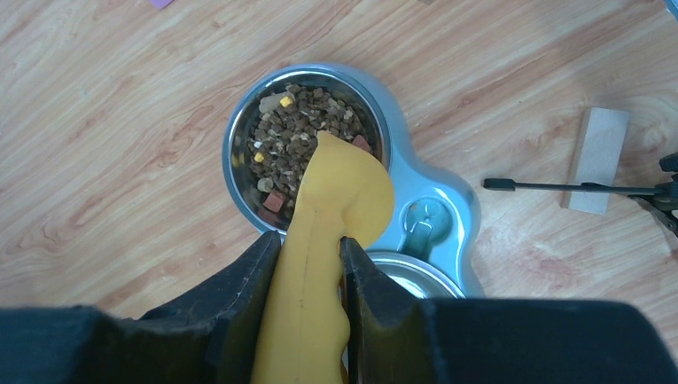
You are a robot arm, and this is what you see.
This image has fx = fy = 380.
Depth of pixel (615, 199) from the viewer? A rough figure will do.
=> Roughly 29 centimetres.
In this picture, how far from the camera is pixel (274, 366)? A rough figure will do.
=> Estimated at 8 centimetres.
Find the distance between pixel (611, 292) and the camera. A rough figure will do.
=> That's 29 centimetres.
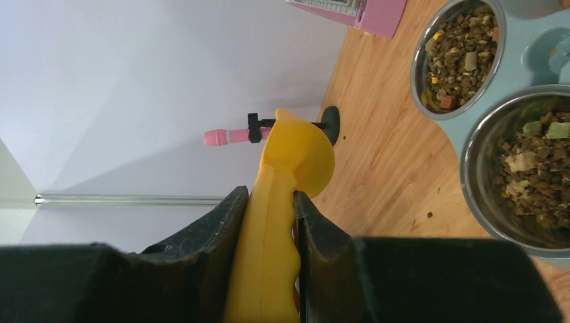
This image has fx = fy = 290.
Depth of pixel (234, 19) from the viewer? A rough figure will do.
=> Roughly 67 centimetres.
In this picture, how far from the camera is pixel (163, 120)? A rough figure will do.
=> Estimated at 86 centimetres.
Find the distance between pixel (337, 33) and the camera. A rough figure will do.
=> That's 72 centimetres.
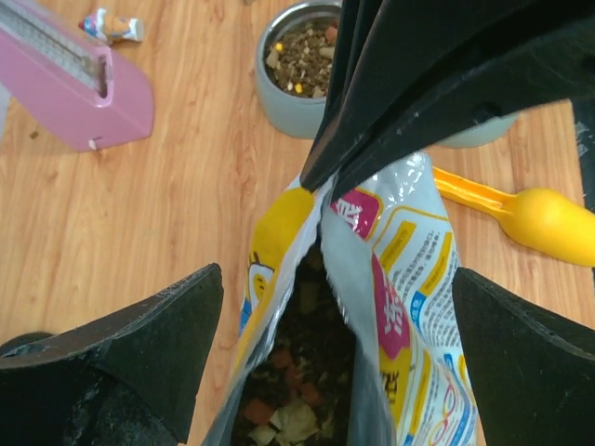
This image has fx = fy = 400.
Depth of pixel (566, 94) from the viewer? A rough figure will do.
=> Roughly 8 centimetres.
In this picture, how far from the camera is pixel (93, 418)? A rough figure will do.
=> Estimated at 7 centimetres.
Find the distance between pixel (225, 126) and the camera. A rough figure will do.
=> That's 50 centimetres.
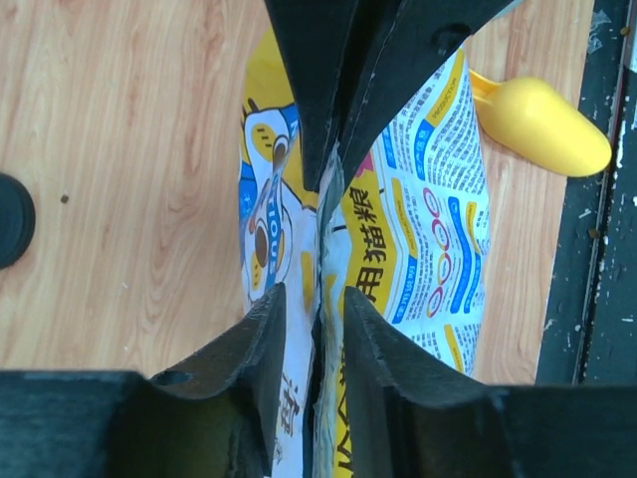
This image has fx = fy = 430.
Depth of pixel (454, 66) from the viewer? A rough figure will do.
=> Roughly 23 centimetres.
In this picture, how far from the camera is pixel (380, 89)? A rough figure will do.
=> Estimated at 11 centimetres.
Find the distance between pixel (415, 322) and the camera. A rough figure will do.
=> That's 22 centimetres.
